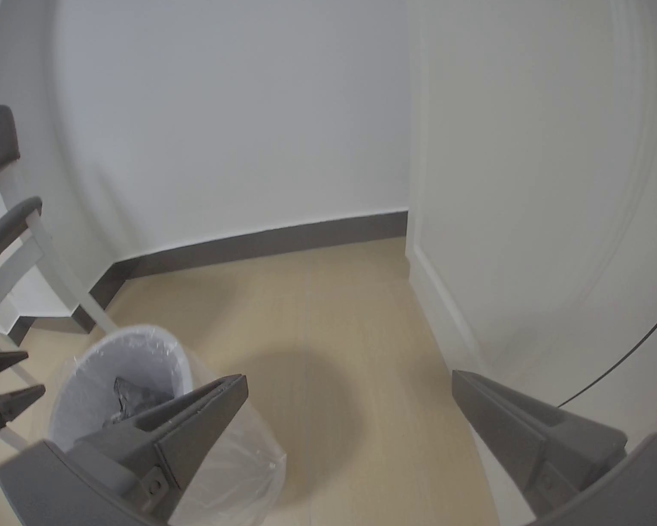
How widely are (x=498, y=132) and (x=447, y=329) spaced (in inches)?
11.07

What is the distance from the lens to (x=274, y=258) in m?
0.714

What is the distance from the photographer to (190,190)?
58.0cm

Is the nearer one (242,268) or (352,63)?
(352,63)

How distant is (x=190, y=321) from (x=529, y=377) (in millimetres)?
687

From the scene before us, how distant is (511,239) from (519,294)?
5.0 centimetres

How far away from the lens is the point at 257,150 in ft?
1.740

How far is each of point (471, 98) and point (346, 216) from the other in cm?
50.8

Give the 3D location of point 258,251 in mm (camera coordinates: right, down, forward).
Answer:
(-227, -37, 712)

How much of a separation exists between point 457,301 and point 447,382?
173mm

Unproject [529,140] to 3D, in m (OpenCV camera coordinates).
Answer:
(0.144, -0.091, 0.110)

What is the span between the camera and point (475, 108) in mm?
159

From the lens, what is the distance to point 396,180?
59.5 cm

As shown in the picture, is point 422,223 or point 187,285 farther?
point 187,285

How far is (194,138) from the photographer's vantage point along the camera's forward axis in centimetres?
49.4

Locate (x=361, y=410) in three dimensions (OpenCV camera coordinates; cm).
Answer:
(5.2, 24.8, 32.8)

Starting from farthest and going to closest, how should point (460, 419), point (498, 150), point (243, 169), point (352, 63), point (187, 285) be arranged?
point (187, 285) → point (243, 169) → point (352, 63) → point (460, 419) → point (498, 150)

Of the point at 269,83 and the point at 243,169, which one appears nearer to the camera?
the point at 269,83

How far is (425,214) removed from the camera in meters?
0.344

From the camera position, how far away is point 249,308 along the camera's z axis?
555mm

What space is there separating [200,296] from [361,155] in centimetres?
60.9

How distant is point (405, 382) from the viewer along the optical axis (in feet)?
1.154

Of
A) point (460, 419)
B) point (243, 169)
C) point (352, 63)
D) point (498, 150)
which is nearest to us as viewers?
point (498, 150)
